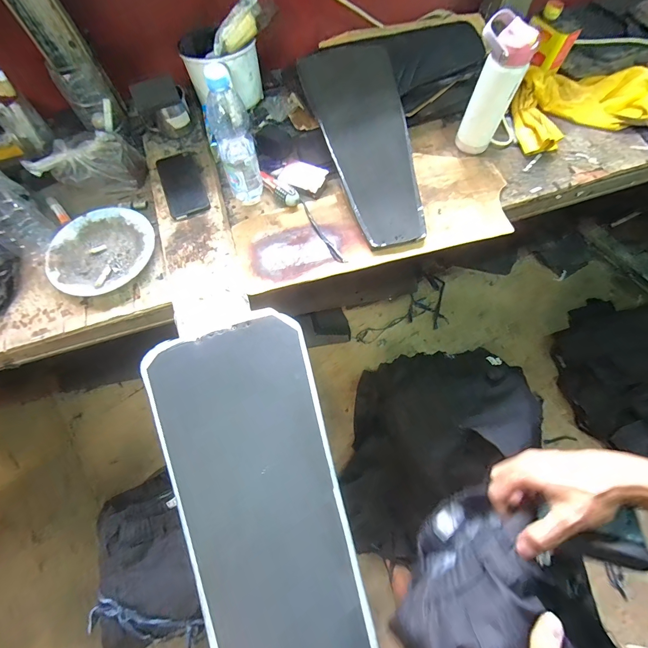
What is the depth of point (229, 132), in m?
0.547
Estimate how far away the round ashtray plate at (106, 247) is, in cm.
62.6
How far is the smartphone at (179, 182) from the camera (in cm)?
67.7
